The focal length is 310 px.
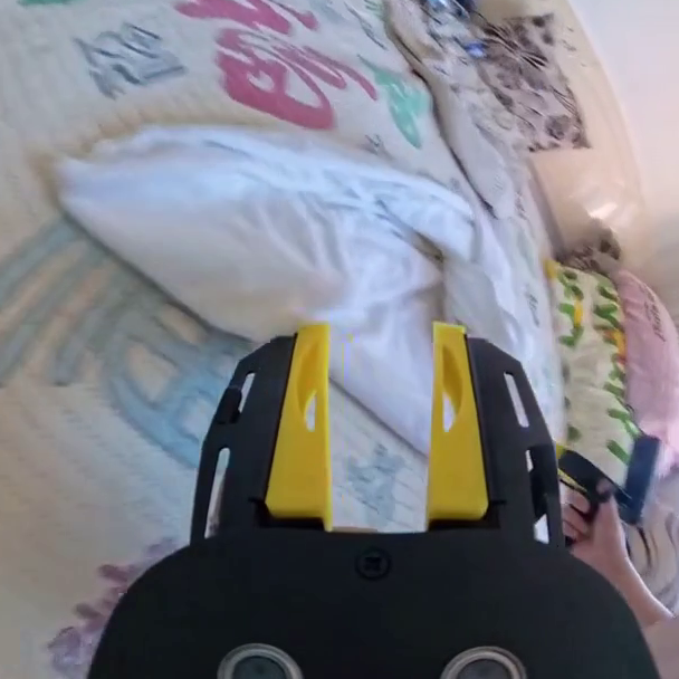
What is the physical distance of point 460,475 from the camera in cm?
6.6

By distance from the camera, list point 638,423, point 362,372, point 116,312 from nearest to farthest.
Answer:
point 116,312, point 362,372, point 638,423

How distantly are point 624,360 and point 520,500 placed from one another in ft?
4.007

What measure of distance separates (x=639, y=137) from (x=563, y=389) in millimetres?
1406

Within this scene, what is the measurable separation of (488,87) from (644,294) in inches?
41.57

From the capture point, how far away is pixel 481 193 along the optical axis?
19.31 inches

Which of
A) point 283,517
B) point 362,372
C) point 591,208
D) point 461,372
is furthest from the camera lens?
point 591,208

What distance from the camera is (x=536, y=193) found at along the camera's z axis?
1.196m

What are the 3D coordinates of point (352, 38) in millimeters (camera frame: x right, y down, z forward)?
(1, -402, 300)

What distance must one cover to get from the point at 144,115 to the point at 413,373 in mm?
256

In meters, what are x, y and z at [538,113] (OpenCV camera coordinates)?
(0.734, -0.859, 0.828)

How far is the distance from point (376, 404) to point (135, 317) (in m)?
0.157

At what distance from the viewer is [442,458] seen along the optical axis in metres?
0.070

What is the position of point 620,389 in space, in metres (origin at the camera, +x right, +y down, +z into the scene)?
(0.925, 0.188, 0.768)

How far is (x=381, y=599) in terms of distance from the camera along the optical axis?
0.043m

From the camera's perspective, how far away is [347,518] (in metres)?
0.184

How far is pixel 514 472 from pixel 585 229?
1819 millimetres

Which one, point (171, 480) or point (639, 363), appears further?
point (639, 363)

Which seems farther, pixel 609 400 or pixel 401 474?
pixel 609 400

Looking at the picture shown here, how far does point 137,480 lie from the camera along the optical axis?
0.368 feet

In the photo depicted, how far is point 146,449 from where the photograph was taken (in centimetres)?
11.8

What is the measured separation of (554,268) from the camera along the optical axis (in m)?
0.854

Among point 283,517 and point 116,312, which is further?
point 116,312
